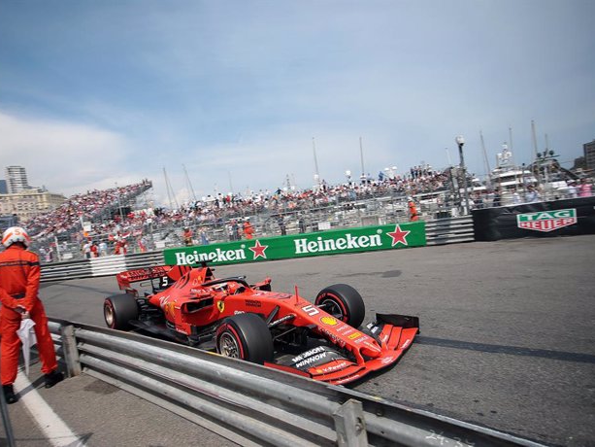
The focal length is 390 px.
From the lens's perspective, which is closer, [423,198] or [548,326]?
[548,326]

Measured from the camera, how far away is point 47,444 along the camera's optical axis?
327cm

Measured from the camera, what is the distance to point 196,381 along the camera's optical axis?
10.6 feet

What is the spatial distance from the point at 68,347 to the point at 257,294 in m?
2.41

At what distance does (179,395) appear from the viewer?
11.2ft

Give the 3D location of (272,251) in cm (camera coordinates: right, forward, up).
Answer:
(-105, 1635, -116)

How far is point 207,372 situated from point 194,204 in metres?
32.9

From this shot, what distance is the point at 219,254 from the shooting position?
17155mm

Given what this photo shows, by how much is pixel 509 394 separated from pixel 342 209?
14.9m

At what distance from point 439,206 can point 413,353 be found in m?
13.5

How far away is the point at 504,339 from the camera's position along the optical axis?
4410 millimetres

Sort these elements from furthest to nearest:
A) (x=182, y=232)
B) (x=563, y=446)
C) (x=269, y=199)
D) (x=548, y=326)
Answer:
(x=269, y=199)
(x=182, y=232)
(x=548, y=326)
(x=563, y=446)

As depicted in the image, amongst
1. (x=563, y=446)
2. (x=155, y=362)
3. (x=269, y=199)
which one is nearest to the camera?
(x=563, y=446)

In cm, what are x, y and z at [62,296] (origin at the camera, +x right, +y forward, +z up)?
(-759, 1278, -237)

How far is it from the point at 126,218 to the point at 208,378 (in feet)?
104

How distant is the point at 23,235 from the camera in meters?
4.88

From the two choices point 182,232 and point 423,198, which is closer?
point 423,198

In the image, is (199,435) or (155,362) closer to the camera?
(199,435)

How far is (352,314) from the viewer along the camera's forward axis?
499 centimetres

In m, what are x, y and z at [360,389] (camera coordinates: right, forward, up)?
(0.60, 3.68, -1.57)

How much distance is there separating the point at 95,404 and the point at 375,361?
112 inches

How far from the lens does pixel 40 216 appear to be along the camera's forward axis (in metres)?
39.8

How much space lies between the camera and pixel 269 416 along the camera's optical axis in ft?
8.57
